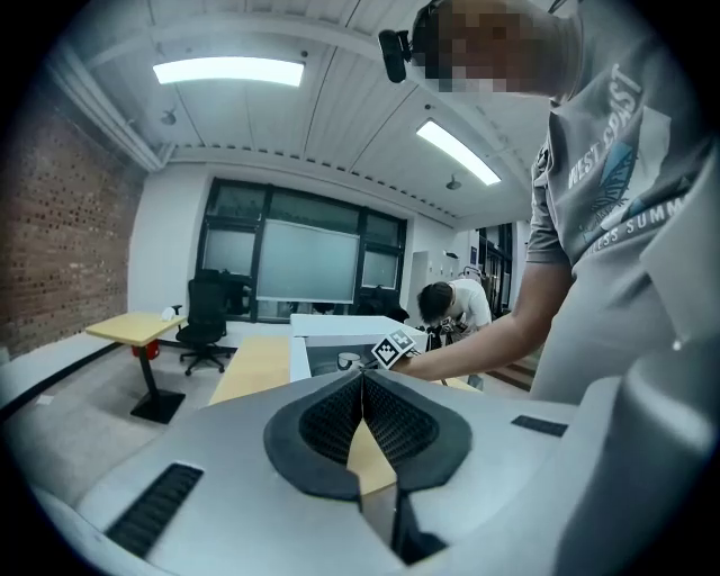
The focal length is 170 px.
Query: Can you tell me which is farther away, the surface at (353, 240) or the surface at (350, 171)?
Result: The surface at (353, 240)
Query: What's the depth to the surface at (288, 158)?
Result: 6.8 ft
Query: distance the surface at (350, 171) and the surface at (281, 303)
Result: 8.2 ft
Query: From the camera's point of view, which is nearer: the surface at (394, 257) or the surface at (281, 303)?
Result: The surface at (281, 303)
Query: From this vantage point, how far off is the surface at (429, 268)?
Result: 9.3 ft
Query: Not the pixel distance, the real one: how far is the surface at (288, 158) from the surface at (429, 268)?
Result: 9.5 ft
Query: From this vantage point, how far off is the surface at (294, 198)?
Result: 8.4 ft
